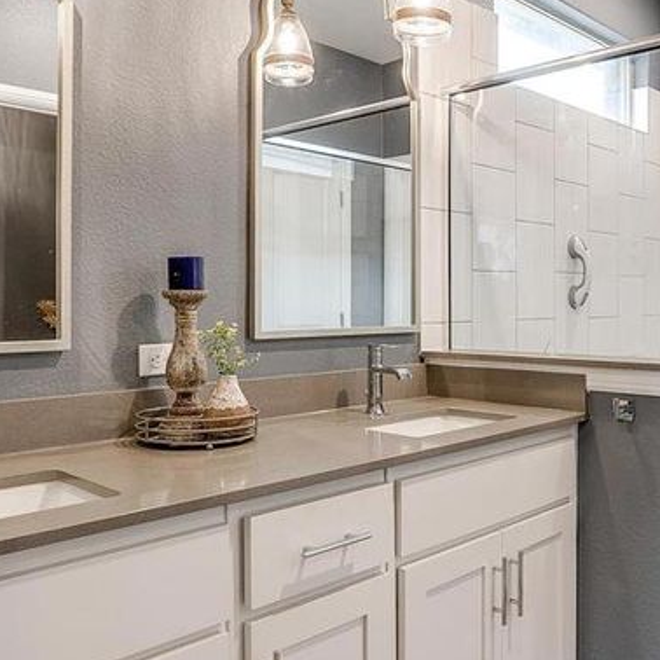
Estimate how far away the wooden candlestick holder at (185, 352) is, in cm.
171.7
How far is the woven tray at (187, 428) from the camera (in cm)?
164.5
